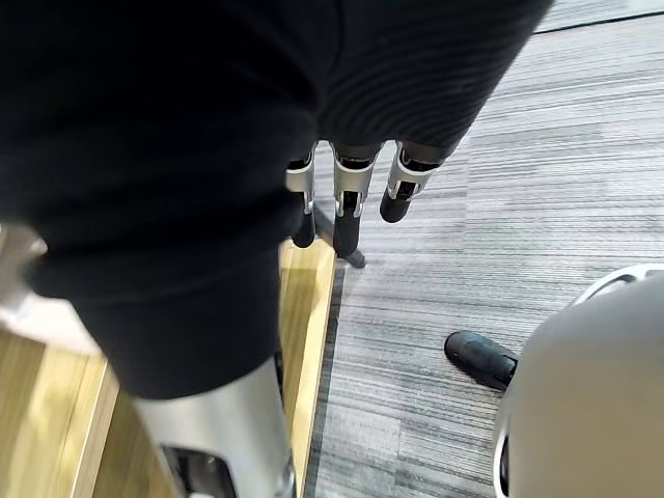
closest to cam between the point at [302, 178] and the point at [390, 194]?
The point at [302, 178]

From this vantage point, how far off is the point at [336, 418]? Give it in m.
0.568 m

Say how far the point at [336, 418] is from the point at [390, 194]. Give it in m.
0.518 m

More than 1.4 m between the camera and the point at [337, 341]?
No

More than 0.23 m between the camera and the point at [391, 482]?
Yes

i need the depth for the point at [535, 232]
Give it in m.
0.522 m

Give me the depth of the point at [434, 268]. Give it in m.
0.569 m

